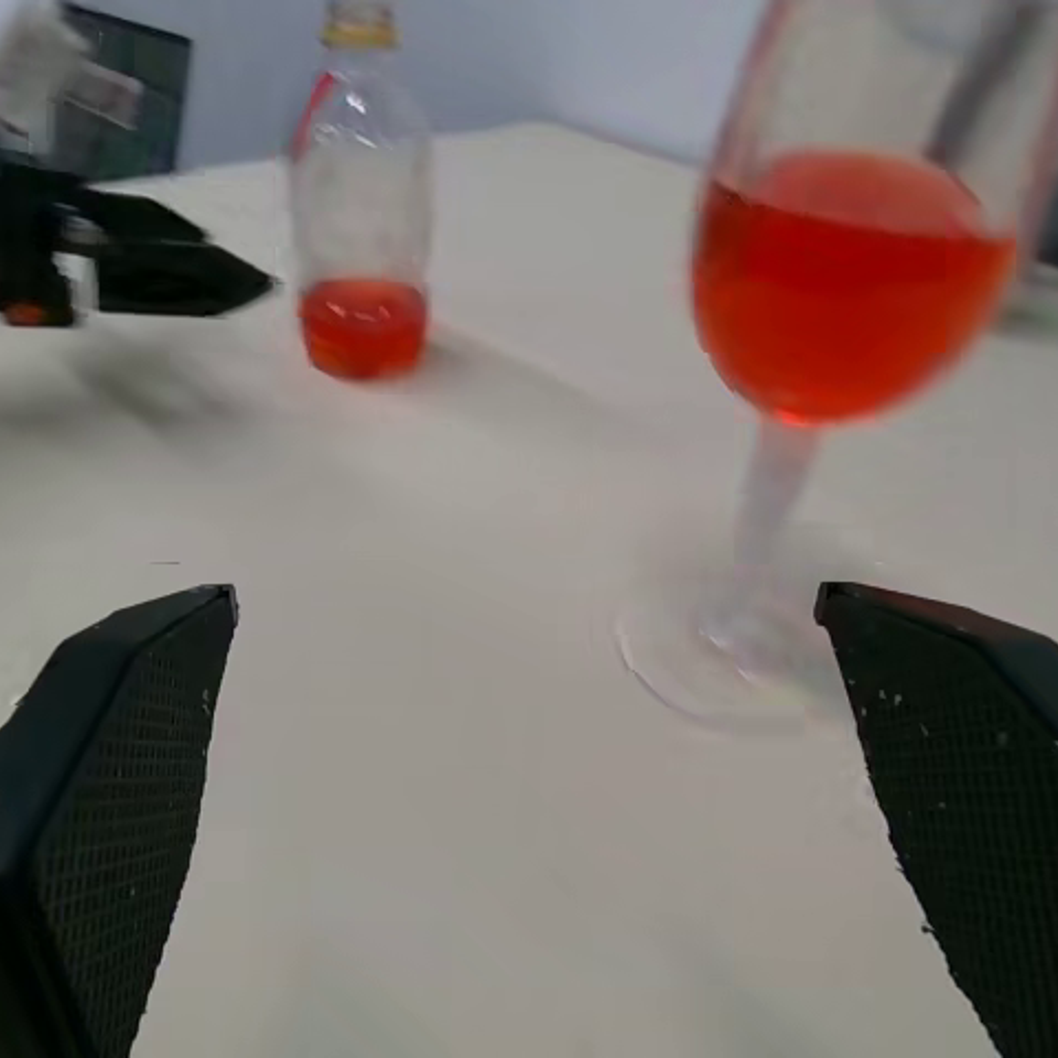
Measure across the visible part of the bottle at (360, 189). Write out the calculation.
True size: about 6.0 cm
Edge pixels: (292, 189), (430, 189)
Apparent size = 430 - 292 = 138 px
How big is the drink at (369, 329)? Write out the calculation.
True size: about 5.8 cm
Edge pixels: (303, 329), (426, 329)
Apparent size = 426 - 303 = 123 px
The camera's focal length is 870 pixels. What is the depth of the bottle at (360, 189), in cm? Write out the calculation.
Depth = focal length * true size / apparent size = 870 * 6.0 / 138 = 37.8 cm
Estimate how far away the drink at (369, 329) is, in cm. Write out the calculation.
Depth = focal length * true size / apparent size = 870 * 5.8 / 123 = 41.0 cm
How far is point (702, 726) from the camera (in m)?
0.252
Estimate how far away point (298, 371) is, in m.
0.423
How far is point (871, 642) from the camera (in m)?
0.093
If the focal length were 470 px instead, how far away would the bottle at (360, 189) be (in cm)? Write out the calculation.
Depth = focal length * true size / apparent size = 470 * 6.0 / 138 = 20.4 cm
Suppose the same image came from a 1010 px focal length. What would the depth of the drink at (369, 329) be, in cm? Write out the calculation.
Depth = focal length * true size / apparent size = 1010 * 5.8 / 123 = 47.6 cm
